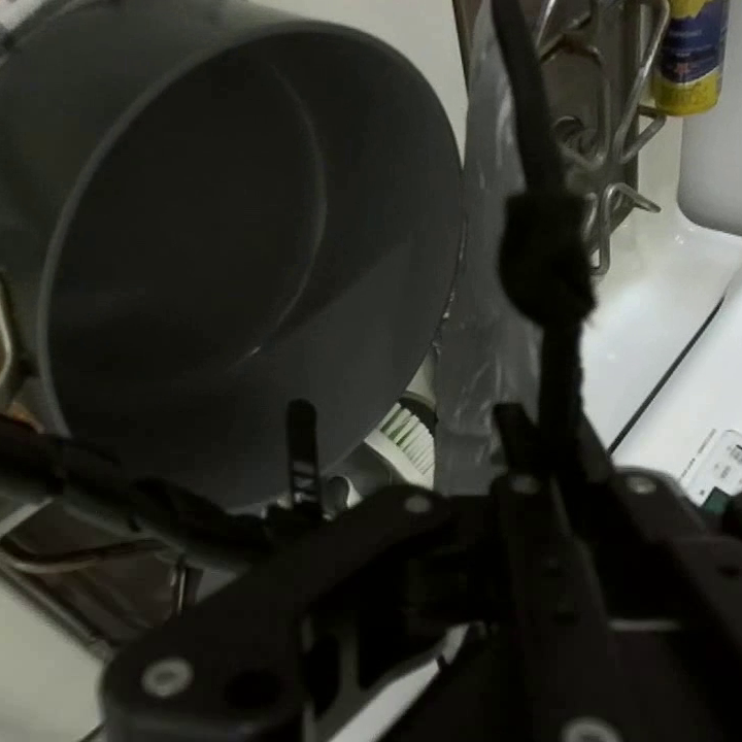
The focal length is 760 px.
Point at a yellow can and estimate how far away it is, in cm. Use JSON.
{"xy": [687, 70], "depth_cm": 63.5}
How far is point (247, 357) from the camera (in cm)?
33.9
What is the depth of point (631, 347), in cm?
75.6
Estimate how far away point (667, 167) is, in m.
0.756
